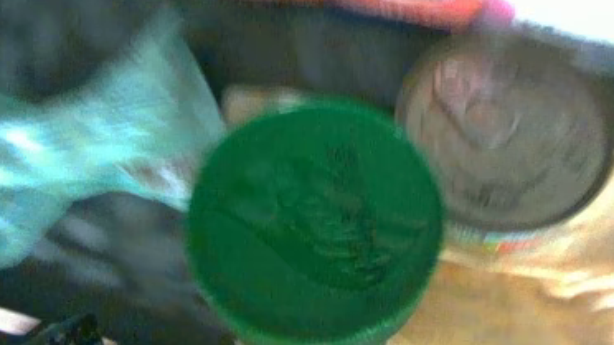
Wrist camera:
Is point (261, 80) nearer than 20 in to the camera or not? yes
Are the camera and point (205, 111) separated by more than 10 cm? yes
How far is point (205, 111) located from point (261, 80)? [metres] 0.032 m
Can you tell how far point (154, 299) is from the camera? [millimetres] 263 mm
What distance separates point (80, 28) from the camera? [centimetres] 24.6 cm
